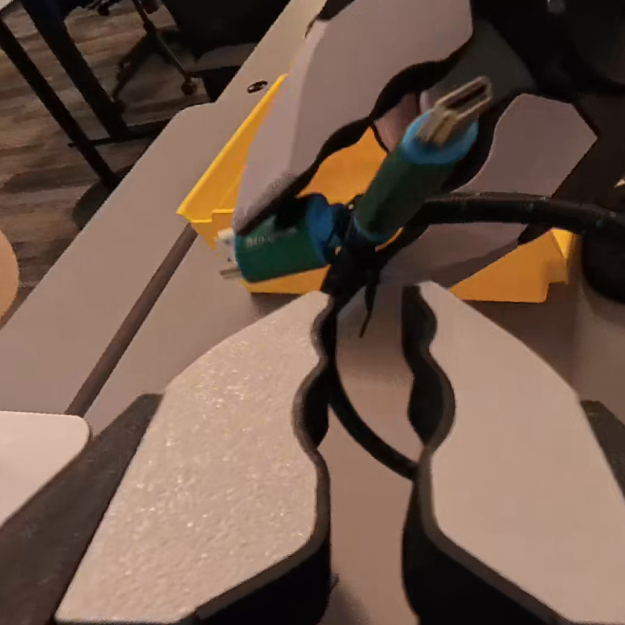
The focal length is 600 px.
### Figure out whether the spot at x=370, y=292 or the spot at x=510, y=55 is nearer the camera.
the spot at x=370, y=292

### Would the spot at x=589, y=411 be more than 0.04 meters from the camera in this shot? Reply YES or NO.
YES

### Camera distance of the spot at x=418, y=187?
about 0.122 meters

### Is the spot at x=481, y=146 nearer the camera than the spot at x=42, y=65, or is it the reverse?
the spot at x=481, y=146

### Please compute the straight-line distance between the spot at x=589, y=411 and the spot at x=42, y=65.
about 4.623 meters

### Estimate the distance between the camera and the spot at x=560, y=316.
about 0.413 meters

### If you stretched a string from the spot at x=481, y=146 straight to the spot at x=560, y=316, how long would it be?
about 0.291 meters

